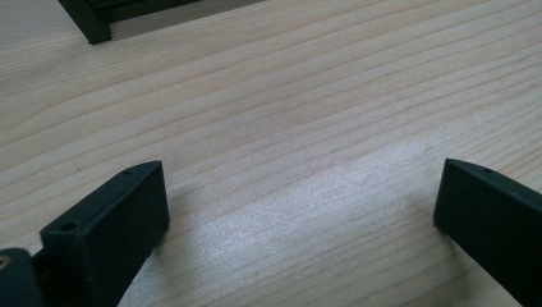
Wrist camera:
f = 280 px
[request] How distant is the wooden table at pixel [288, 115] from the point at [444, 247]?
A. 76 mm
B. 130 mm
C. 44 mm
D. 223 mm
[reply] A.
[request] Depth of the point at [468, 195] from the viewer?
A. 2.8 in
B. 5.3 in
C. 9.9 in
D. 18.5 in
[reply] A.
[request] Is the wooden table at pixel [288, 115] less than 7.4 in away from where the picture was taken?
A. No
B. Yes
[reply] B.
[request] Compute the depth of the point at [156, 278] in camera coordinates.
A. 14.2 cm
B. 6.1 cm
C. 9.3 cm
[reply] C.
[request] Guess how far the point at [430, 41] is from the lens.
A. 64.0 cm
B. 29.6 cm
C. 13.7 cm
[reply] C.
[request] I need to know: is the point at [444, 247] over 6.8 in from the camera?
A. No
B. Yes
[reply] A.
